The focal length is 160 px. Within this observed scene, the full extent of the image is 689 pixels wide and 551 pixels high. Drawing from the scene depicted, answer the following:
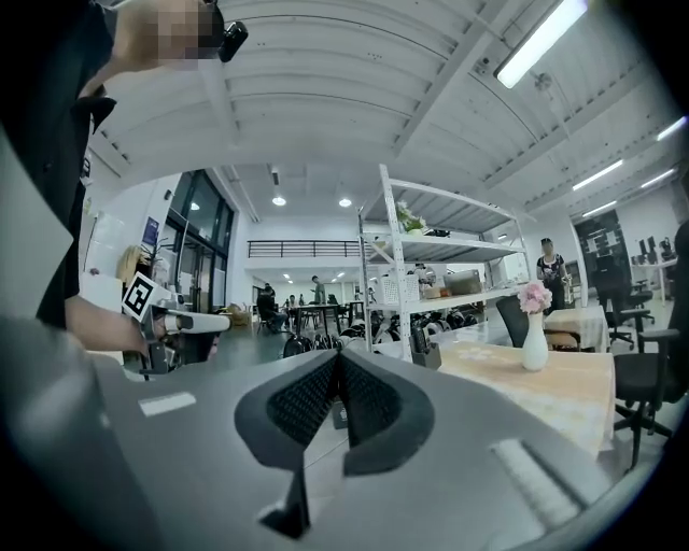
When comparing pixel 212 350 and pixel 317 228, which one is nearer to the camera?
pixel 212 350

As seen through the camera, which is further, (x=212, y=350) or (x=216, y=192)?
(x=216, y=192)

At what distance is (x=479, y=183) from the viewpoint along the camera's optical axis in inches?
85.82

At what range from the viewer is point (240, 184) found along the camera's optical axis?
14.974 feet

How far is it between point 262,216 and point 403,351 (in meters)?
7.517

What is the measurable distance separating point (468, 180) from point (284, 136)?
287.2cm

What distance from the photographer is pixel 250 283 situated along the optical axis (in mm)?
6116

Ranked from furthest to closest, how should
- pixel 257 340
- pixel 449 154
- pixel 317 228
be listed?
pixel 317 228 > pixel 257 340 > pixel 449 154

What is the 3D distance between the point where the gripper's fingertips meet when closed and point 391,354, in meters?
1.205

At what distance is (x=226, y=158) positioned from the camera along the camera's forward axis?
142.4 cm

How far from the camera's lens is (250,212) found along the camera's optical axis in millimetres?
6095

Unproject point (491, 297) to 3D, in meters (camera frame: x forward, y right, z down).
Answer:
(1.042, 1.216, 0.215)

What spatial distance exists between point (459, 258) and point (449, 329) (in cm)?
87.0

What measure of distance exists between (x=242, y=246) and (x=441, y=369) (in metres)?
7.051

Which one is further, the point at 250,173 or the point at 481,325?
the point at 250,173

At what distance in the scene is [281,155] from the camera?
1.526 metres

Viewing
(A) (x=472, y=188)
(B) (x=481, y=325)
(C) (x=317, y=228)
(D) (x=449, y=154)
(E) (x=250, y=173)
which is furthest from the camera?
(C) (x=317, y=228)

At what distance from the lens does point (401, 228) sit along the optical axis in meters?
1.043

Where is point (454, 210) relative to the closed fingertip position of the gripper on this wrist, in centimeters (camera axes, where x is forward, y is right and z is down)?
(129.4, 115.0, -66.7)

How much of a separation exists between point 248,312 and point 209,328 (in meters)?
5.698

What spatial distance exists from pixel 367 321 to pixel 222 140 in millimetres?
2378

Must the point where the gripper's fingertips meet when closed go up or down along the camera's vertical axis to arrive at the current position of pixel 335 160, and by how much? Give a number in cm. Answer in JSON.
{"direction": "up", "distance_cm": 132.4}

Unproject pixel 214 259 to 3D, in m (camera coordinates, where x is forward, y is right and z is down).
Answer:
(4.534, -4.130, -0.364)

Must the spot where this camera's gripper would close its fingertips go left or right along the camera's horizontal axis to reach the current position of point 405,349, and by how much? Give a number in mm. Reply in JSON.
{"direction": "right", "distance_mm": 362}

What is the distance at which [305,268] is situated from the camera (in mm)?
6281

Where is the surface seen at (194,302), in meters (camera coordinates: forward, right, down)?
(3.469, -3.962, 0.860)

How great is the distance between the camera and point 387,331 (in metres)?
1.751
